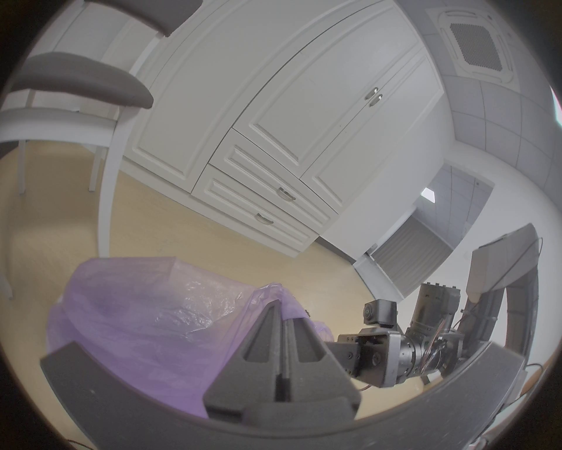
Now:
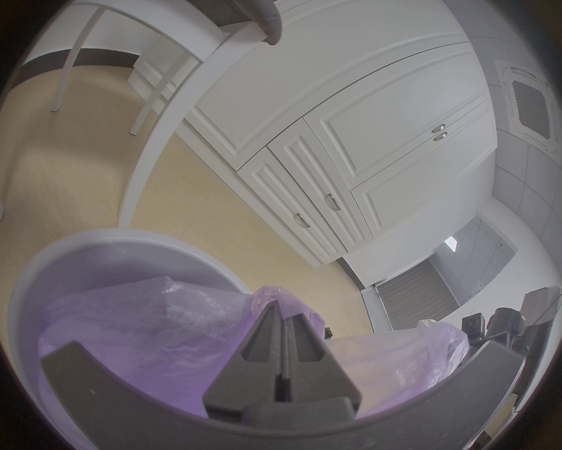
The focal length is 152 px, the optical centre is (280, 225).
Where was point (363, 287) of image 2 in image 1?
[354, 261]
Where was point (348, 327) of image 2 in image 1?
[344, 302]
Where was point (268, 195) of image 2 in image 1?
[225, 206]
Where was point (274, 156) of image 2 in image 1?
[218, 169]
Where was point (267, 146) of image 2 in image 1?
[209, 163]
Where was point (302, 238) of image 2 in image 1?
[271, 234]
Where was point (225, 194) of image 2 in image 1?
[186, 216]
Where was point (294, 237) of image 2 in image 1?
[263, 236]
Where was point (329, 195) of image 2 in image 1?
[280, 189]
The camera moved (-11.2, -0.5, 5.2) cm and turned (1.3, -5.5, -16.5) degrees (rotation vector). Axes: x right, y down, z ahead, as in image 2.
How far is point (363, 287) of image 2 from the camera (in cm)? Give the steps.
Match in image 1: (354, 261)
Lens distortion: too large to triangulate
Depth ≈ 219.7 cm
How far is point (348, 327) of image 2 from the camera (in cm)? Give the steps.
Match in image 1: (344, 302)
Lens distortion: too large to triangulate
Depth ≈ 97.9 cm
